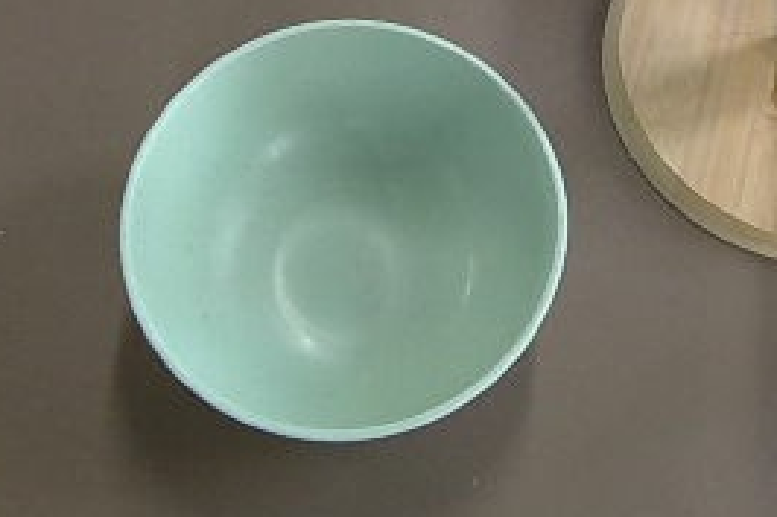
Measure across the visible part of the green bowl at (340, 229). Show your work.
Physical span ≈ 13.3 cm
Edge pixels: (121, 230), (565, 230)
Apparent span = 565 - 121 = 444 px
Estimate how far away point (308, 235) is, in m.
0.451
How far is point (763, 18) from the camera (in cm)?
50.1
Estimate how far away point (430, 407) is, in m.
0.388
